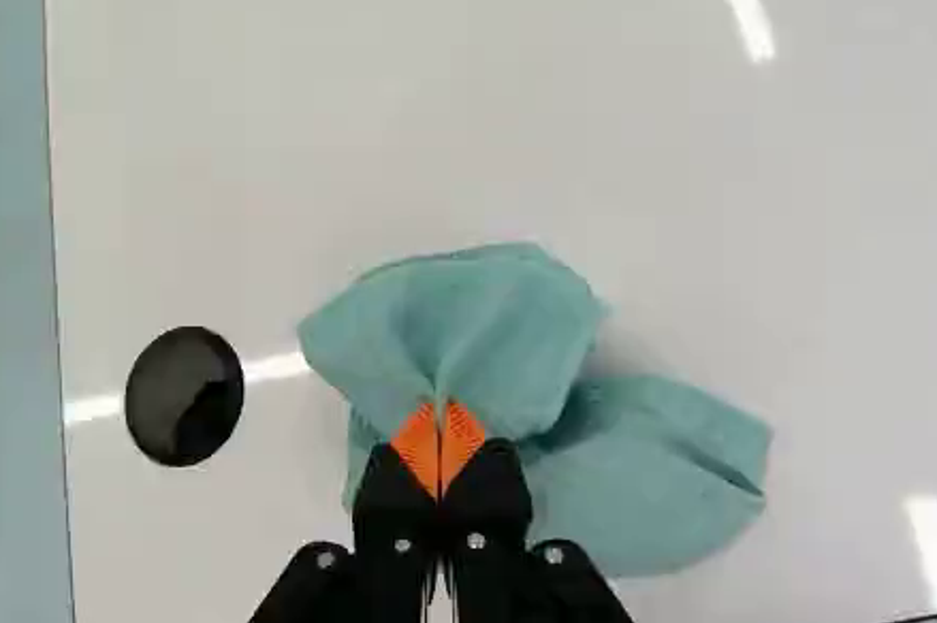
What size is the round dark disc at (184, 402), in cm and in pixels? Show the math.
Physical size ≈ 8.6 cm
Endpoints: (184, 327), (184, 466)
Size in the image = 466 - 327 = 139 px
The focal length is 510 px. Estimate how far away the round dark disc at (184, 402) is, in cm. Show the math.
Distance = focal length × physical size / size in the image = 510 × 8.6 / 139 = 31.6 cm
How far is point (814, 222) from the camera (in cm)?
25.6
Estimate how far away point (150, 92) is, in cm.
36.1
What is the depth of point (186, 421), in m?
0.31
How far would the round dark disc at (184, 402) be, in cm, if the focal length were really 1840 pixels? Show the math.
Distance = focal length × physical size / size in the image = 1840 × 8.6 / 139 = 113.8 cm
